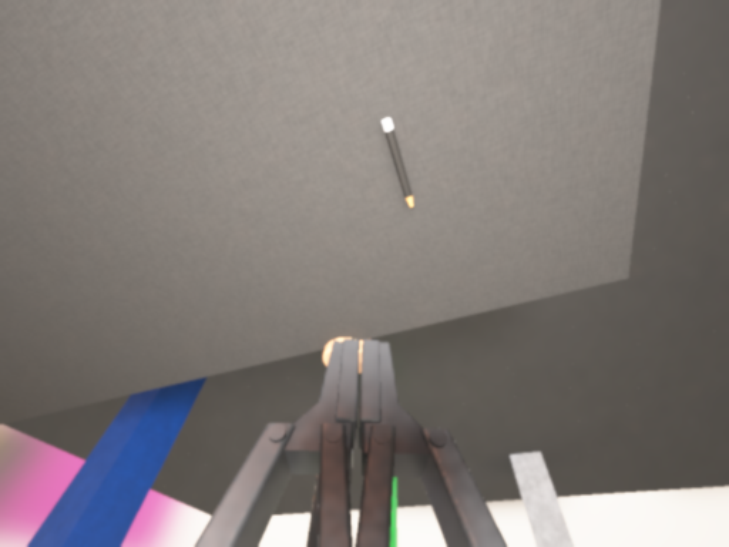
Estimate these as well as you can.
**Quick one: the spot at (x=184, y=282) or the pencil located at (x=397, y=160), which is farther out from the camera?**
The spot at (x=184, y=282).

**Quick one: the spot at (x=131, y=16) or the spot at (x=598, y=153), which is farther out from the camera?**
The spot at (x=598, y=153).

**Quick one: the spot at (x=446, y=420) or the spot at (x=602, y=287), which is farther out from the camera?**
The spot at (x=446, y=420).

**Quick one: the spot at (x=383, y=245) or the spot at (x=667, y=136), which is farther out from the camera?**
The spot at (x=667, y=136).

